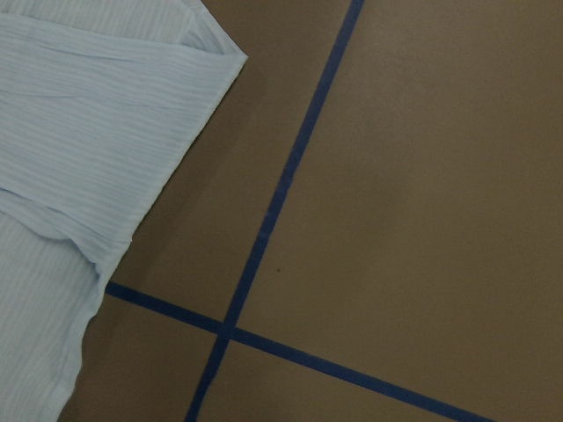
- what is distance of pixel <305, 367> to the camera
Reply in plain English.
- Close to 31.1 centimeters.
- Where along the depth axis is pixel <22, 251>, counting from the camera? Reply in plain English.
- Roughly 30.3 centimeters.
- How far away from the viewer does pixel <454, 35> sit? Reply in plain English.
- About 33.1 centimeters.
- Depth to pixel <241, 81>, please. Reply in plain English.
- Roughly 32.1 centimeters from the viewpoint.
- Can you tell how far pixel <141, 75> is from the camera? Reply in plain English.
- It's 31.3 centimeters away.
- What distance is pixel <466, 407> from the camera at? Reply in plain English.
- Around 31.4 centimeters.
